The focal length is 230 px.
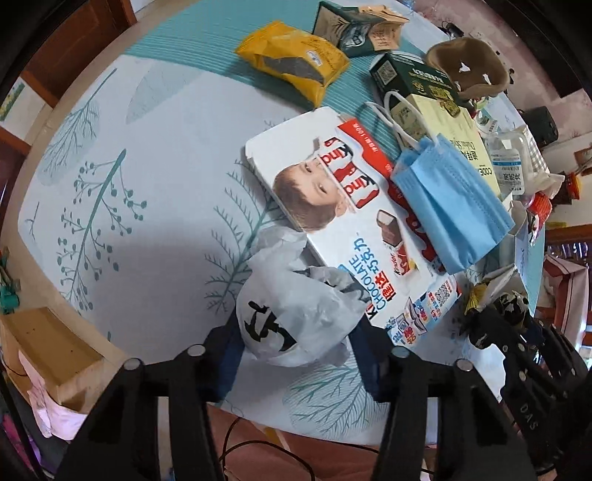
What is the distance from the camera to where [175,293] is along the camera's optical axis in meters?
0.12

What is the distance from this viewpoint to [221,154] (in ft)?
0.43

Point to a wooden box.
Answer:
[48, 352]

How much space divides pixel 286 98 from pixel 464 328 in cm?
24.9

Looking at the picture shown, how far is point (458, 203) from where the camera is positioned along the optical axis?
11.5 cm

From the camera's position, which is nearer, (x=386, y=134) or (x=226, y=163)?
(x=226, y=163)

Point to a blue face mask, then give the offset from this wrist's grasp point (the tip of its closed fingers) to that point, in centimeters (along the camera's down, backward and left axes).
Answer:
(448,207), offset (-6.1, 1.5, -9.5)

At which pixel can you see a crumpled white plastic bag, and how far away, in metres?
(292,315), 0.082 metres

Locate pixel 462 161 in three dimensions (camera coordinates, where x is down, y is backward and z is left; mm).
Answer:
(-58, -109, -108)

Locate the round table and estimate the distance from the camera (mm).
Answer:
[130,185], 119 mm

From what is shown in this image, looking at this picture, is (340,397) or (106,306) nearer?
(106,306)

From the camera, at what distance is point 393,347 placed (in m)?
0.08

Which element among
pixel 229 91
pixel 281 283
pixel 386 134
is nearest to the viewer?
pixel 281 283

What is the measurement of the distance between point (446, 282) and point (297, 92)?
0.596 ft

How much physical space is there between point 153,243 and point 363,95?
0.640ft

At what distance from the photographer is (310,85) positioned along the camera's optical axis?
121mm

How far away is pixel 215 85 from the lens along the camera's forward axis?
13.2 cm

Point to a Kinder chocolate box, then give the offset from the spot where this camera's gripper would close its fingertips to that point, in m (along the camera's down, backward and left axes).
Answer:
(344, 222), offset (-0.051, 0.003, -0.028)

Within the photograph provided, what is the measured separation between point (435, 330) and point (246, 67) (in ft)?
0.87

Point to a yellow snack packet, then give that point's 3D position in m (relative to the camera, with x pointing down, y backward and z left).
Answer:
(292,59), at (-0.126, -0.111, 0.002)

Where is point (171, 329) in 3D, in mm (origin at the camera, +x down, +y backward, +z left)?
(49, -120, 76)

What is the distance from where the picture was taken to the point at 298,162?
0.411 feet

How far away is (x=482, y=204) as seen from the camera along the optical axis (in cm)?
11.0
